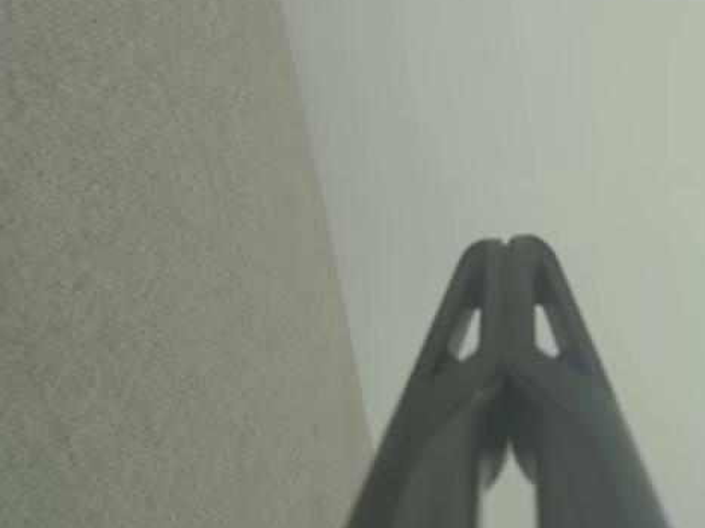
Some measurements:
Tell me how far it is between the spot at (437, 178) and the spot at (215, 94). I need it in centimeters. They're about 40.9 cm apart.
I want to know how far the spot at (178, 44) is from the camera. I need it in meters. The depth is 0.273 m.
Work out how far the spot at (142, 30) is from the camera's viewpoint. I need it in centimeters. The depth is 25.1 cm.
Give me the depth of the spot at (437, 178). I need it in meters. I'd estimate 0.687 m.
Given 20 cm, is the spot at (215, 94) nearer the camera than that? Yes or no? no
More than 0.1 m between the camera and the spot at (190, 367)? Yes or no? yes
